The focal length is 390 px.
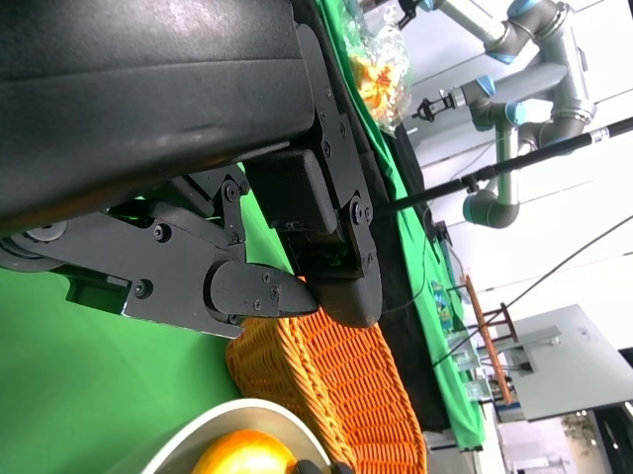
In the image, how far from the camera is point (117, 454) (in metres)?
0.221

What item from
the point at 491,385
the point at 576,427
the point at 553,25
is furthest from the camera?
the point at 576,427

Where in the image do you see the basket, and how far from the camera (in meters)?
(336,385), 0.459 meters

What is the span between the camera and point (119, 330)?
0.245m

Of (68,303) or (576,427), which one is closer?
(68,303)

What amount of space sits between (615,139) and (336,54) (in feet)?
5.346

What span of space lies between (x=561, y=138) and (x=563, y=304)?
0.957 metres

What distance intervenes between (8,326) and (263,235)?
27.8 cm

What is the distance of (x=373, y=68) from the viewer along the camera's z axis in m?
0.853

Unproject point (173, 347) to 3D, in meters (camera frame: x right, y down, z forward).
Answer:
(-0.110, 0.080, 0.281)

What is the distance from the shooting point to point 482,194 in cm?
154.6

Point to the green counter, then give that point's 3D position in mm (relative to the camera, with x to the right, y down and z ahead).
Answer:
[80, 375], at (-137, 78, 215)

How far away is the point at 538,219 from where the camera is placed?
195.3 cm

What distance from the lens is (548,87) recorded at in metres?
1.485

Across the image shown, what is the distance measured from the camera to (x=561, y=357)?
4.520 feet

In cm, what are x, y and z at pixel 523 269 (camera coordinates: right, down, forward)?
(104.6, 16.4, 201.0)

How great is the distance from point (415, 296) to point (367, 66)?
0.539 meters

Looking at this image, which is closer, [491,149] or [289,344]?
[289,344]

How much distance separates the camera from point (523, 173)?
6.259ft

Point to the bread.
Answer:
(247, 454)
